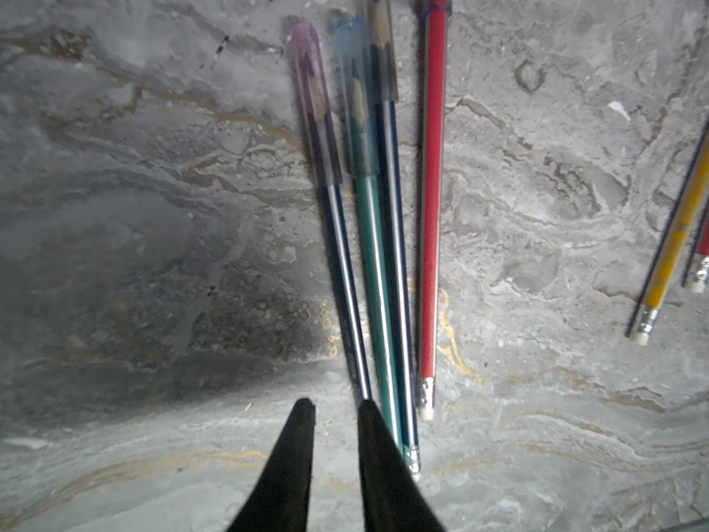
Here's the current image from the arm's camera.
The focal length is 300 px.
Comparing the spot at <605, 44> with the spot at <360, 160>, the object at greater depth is the spot at <605, 44>.
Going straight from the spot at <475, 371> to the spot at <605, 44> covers 14.5 cm.
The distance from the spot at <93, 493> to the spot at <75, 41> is 14.5 cm.
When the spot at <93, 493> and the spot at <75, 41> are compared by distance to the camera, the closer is the spot at <75, 41>.
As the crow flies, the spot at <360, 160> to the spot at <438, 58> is 4.4 cm.
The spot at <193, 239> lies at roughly 10.0 cm from the camera.
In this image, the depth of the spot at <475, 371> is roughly 14.7 cm.
